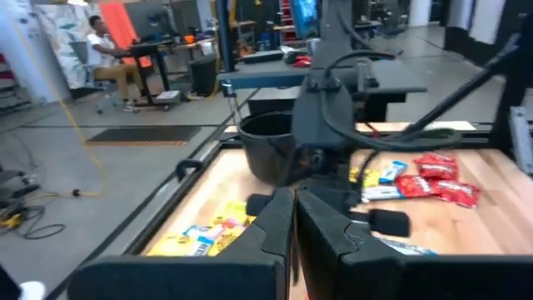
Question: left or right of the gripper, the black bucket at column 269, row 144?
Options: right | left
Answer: left

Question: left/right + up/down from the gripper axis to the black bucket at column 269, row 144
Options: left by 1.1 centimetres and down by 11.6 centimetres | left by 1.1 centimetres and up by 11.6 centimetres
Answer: left by 1.1 centimetres and down by 11.6 centimetres

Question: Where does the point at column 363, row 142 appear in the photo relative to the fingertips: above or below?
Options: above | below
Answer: above

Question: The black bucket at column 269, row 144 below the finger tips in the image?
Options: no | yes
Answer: no

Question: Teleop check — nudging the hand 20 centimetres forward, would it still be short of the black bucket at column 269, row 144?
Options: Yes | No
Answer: Yes

